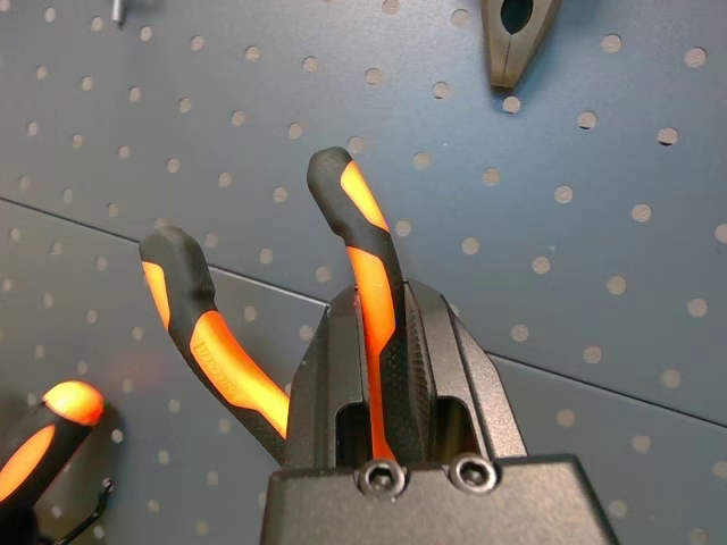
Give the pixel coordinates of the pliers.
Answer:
[227,363]

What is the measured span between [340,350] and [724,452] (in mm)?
150

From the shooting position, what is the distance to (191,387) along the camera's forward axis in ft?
0.66

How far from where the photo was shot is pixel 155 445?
0.21m

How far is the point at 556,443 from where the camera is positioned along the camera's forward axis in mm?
164

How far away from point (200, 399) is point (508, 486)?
0.17 metres

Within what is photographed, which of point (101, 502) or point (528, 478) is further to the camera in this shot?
point (101, 502)

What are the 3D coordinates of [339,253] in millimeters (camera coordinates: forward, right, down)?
(182, -8, -8)

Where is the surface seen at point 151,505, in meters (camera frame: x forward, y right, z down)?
(0.209, -0.098, 0.110)

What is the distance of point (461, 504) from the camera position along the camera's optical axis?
60mm

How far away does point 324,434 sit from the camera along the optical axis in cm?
8.0

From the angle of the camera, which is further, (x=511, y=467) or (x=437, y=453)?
(x=437, y=453)

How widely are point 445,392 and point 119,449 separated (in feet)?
0.62

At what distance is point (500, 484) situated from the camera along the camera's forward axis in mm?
62

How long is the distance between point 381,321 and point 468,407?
0.04m

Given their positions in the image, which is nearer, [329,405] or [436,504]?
[436,504]

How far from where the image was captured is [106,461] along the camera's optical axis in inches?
8.29

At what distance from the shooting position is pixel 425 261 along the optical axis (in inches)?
6.93
